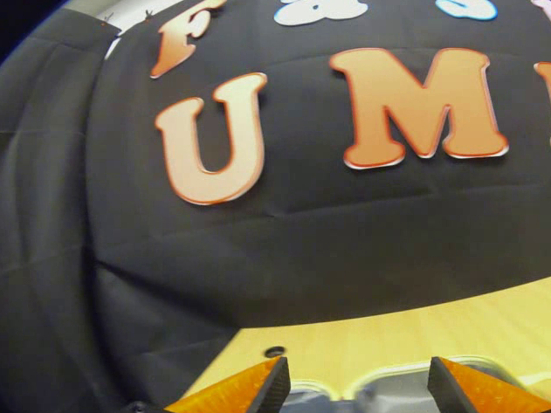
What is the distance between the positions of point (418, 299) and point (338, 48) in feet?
2.010

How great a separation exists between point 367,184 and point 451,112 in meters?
0.233

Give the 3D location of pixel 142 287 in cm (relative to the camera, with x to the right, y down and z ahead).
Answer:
(-36.7, 22.0, 65.8)

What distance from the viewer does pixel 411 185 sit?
1.536 feet

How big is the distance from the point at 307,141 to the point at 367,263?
0.943 feet

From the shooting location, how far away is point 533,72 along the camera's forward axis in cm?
35.1

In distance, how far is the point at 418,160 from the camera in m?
0.459

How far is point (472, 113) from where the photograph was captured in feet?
1.347

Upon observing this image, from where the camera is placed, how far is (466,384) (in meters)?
0.075

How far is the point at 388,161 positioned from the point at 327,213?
0.157 meters

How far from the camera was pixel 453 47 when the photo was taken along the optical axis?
1.311 ft

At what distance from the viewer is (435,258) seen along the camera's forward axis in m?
0.468

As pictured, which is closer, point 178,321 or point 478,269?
point 478,269

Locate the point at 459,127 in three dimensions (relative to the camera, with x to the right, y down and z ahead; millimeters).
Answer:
(328, -183, 424)

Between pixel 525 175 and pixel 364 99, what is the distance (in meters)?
0.371

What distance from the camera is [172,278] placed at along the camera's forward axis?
62.9 centimetres

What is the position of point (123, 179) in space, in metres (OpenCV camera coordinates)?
(-0.390, -0.088, 0.632)

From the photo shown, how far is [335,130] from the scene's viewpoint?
49.0 centimetres

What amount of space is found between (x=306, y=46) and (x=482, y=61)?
0.360 m

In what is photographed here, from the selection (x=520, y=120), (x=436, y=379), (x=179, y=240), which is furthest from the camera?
(x=179, y=240)

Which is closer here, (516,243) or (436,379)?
(436,379)

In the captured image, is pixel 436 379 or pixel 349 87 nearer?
pixel 436 379

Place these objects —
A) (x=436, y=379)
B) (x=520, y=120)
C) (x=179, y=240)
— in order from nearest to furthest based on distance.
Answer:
1. (x=436, y=379)
2. (x=520, y=120)
3. (x=179, y=240)
